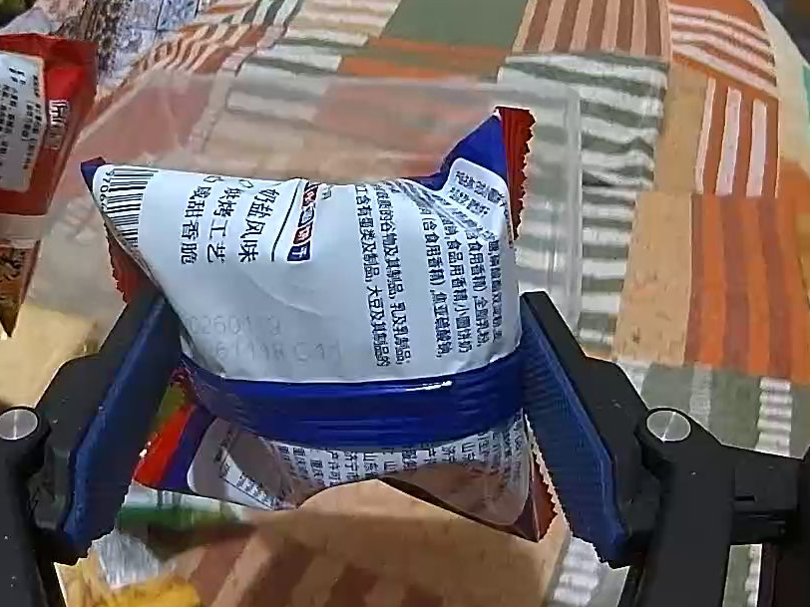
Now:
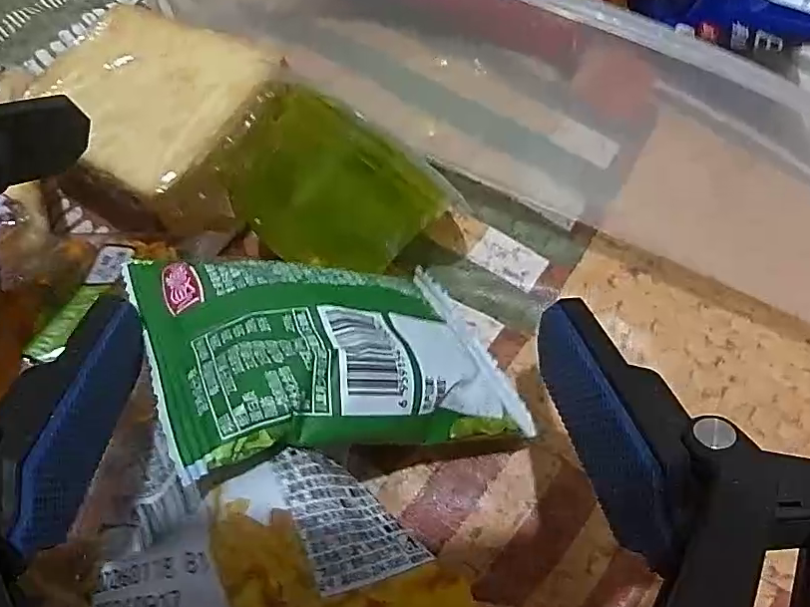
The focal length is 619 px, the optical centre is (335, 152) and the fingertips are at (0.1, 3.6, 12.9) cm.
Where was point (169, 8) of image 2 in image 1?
[31, 297]
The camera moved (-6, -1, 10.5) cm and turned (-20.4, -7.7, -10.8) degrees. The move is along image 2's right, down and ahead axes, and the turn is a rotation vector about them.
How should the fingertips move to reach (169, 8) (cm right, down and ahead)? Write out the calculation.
Same point in image 1: (31, 297)
Lens distortion: too large to triangulate
Depth by eye ≈ 19.1 cm
Right of the camera ≈ -5.4 cm
Down from the camera ≈ -4.6 cm
From the fingertips = (right, down, depth) − fingertips = (-5.4, -4.6, 19.1) − (0.1, 3.6, 12.9) = (-5.5, -8.2, 6.2) cm
If I closed now, would that point be between the fingertips? no
